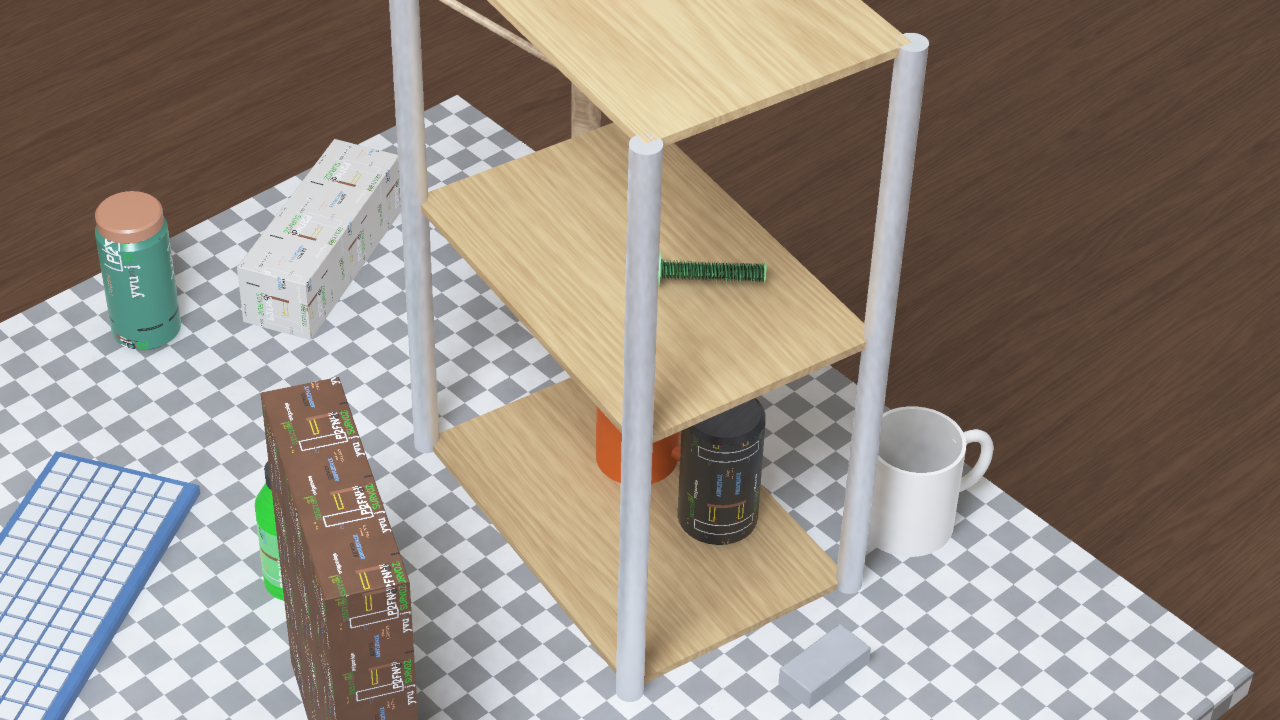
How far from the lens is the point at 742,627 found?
1.935 meters

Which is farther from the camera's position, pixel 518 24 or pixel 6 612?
pixel 6 612

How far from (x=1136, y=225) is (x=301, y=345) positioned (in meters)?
1.501

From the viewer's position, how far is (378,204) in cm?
225.3

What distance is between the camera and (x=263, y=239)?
217.8 cm

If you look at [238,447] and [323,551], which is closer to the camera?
[323,551]

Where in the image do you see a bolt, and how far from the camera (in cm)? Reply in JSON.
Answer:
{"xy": [712, 270], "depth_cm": 182.2}

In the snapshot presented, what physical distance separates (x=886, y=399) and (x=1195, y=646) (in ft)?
3.710

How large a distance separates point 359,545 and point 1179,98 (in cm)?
219.8

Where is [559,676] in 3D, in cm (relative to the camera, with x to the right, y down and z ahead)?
(-6.2, 24.5, 190.4)

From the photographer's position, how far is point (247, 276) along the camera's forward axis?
2.154 meters

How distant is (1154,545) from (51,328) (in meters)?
1.344

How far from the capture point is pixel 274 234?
2184 millimetres

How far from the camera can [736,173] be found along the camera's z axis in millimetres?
3373

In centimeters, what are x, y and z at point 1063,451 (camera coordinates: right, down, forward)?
(51.5, 11.1, 298.9)

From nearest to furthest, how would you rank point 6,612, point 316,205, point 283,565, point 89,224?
point 283,565
point 6,612
point 316,205
point 89,224

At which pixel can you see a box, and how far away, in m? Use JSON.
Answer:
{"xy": [320, 239], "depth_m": 2.180}

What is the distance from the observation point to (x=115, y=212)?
2.088 m

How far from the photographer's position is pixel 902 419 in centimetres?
200.3
